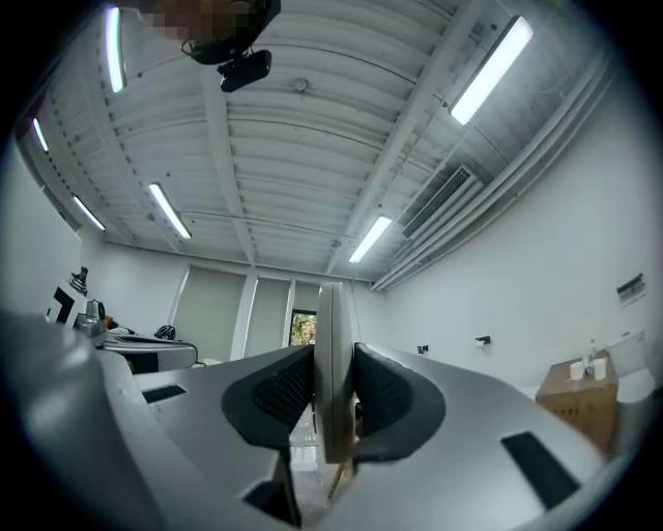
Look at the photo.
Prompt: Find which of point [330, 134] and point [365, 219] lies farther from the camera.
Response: point [365, 219]

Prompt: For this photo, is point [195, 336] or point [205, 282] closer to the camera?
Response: point [195, 336]

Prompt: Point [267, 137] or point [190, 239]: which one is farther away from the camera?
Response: point [190, 239]

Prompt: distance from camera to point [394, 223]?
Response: about 2.36 m

